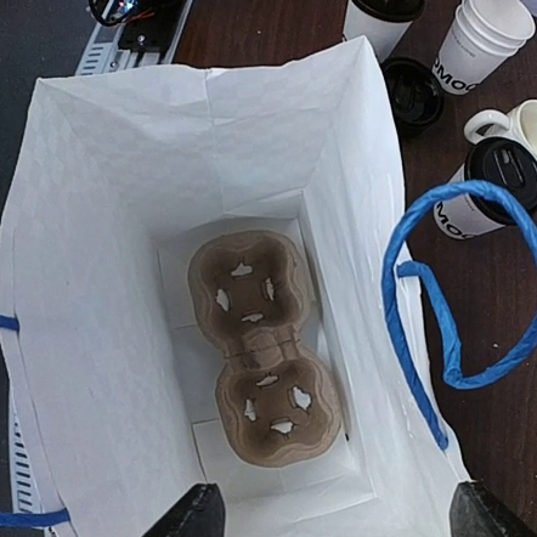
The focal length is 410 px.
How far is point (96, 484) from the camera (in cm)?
14.3
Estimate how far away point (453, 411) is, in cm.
43.0
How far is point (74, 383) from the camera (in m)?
0.152
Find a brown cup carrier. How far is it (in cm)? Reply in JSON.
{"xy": [277, 397], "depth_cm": 39.7}
